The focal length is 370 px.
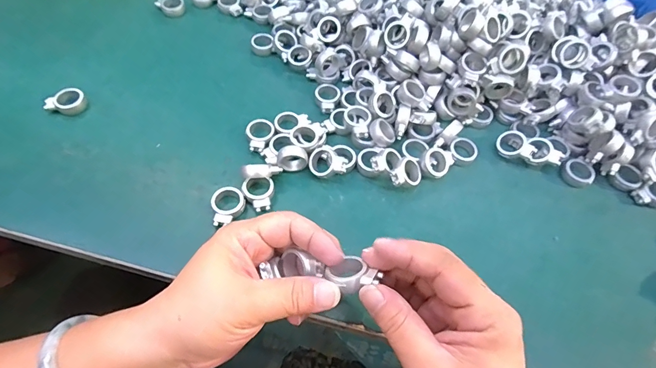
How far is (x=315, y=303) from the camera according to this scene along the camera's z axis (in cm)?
21.0

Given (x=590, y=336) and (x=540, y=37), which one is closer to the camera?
(x=590, y=336)

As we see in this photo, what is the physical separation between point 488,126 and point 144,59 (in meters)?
0.359

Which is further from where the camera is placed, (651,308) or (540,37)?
(540,37)

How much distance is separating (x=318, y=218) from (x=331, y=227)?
13 millimetres

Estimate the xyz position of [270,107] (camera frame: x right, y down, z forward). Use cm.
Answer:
(-5.7, -7.6, 37.0)

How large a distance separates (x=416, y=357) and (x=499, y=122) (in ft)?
0.873

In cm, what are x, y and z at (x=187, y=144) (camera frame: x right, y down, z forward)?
(-12.8, -3.6, 34.0)

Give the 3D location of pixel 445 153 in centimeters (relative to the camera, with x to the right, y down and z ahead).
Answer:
(10.5, -2.7, 33.4)

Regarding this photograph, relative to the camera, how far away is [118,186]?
1.019ft

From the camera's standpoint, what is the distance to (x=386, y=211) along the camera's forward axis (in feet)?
1.035

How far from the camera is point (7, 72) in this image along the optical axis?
0.365m

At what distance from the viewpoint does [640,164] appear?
337 mm

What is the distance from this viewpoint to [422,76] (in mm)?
363

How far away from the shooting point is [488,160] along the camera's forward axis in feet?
1.135

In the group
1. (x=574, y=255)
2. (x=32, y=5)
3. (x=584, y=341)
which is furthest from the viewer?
(x=32, y=5)

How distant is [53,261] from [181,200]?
88.9cm

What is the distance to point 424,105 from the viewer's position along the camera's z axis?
345 mm

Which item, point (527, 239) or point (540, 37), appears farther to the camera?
point (540, 37)

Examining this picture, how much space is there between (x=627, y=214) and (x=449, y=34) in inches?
8.86

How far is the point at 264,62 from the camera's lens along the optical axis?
1.335ft

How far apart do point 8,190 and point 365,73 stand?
12.68 inches

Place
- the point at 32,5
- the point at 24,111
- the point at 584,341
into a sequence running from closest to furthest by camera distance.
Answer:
the point at 584,341
the point at 24,111
the point at 32,5
